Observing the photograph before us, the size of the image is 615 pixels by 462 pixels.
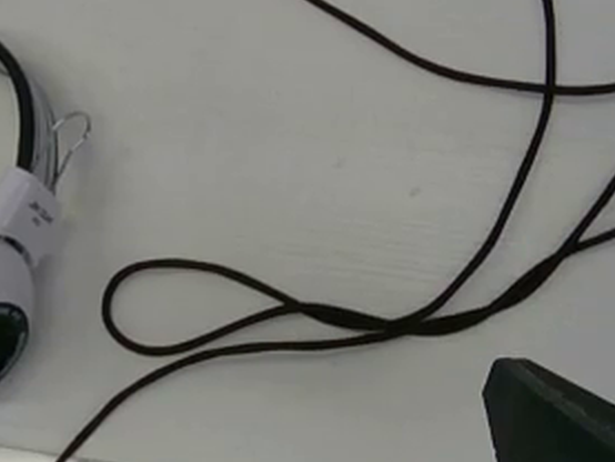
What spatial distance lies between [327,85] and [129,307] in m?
0.147

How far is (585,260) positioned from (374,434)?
125 millimetres

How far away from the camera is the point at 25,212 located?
38.5 cm

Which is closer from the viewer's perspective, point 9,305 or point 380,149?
point 9,305

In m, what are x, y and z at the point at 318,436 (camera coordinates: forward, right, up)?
(0.408, 0.005, -0.095)

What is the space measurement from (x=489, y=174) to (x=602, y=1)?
10.1 centimetres

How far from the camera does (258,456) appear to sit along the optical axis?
409mm

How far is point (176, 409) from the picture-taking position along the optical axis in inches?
16.36

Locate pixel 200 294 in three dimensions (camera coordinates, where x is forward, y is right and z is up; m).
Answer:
(0.424, -0.052, -0.031)

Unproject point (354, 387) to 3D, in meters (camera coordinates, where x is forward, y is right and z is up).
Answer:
(0.410, 0.021, -0.073)

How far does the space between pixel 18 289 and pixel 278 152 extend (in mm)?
141

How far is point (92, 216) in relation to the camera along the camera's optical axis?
435 mm

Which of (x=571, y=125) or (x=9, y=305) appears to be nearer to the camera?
(x=9, y=305)

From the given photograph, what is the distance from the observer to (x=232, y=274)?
1.383ft

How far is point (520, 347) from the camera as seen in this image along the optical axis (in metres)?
0.407

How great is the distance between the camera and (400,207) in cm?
42.3

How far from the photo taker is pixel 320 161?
0.430 m

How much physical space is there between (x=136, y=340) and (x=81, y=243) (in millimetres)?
58

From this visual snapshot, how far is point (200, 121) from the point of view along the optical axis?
0.439 m

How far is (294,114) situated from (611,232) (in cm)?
15.9
